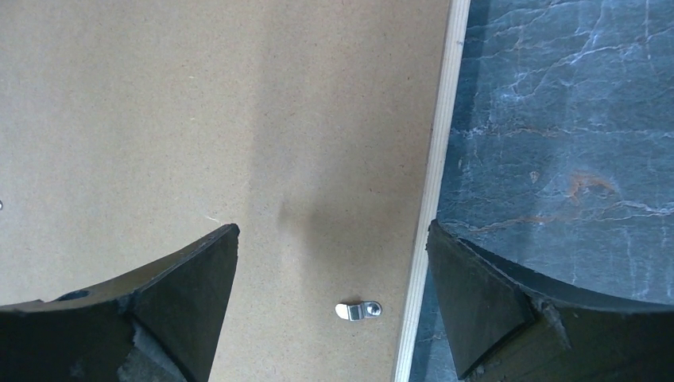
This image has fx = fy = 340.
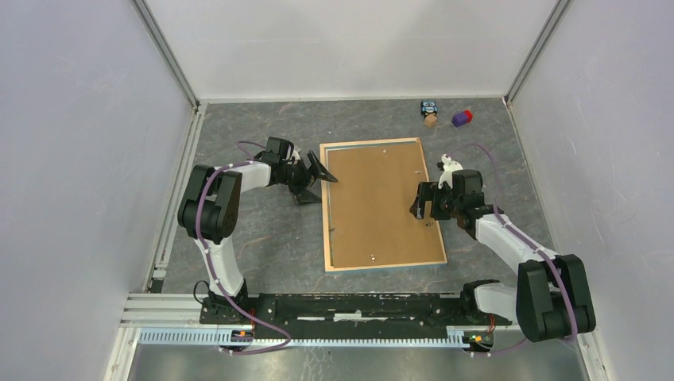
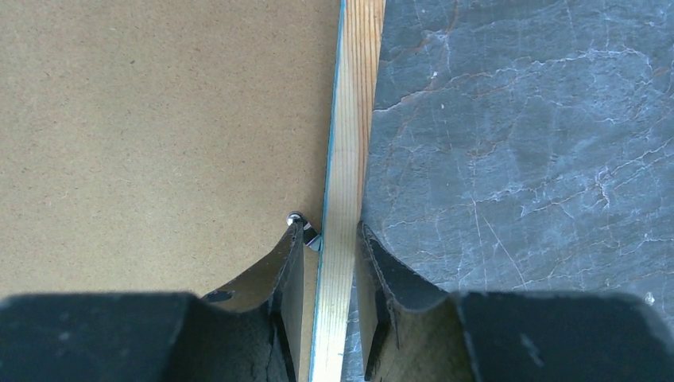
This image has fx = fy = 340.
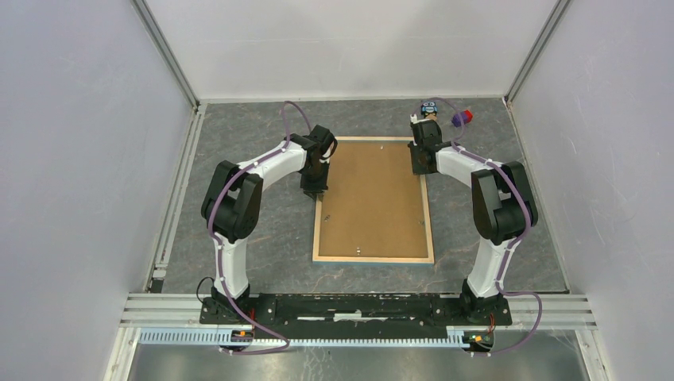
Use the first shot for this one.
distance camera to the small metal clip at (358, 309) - 17.7cm.
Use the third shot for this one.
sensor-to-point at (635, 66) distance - 16.2cm.
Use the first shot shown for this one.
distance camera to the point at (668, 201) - 14.3cm.
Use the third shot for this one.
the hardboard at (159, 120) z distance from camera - 13.6cm.
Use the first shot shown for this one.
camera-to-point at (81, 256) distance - 22.3cm.
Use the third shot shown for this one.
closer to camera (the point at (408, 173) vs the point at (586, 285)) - The point at (408, 173).
